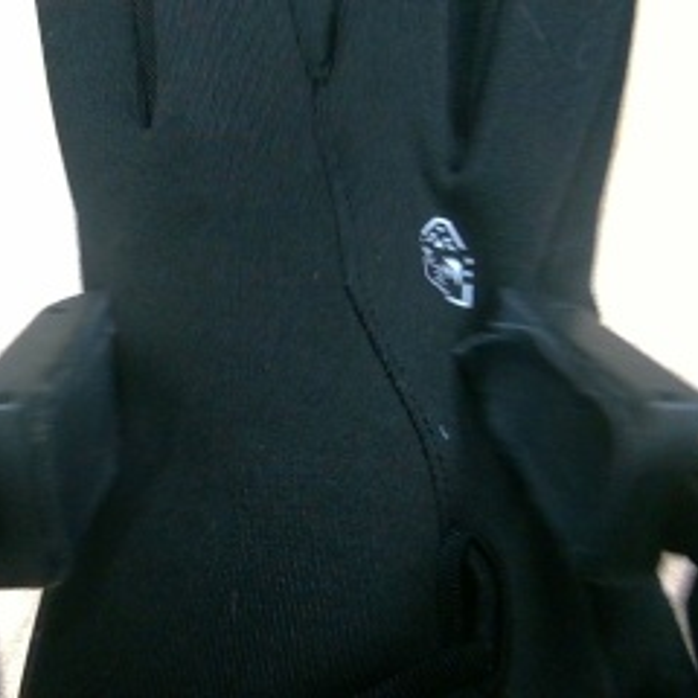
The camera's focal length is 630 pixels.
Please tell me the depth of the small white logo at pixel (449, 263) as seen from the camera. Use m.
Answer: 0.113
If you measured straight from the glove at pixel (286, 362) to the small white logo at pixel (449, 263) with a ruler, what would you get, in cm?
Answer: 3.5
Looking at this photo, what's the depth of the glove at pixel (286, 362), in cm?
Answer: 10.4
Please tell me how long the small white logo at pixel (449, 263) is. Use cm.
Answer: 1.7
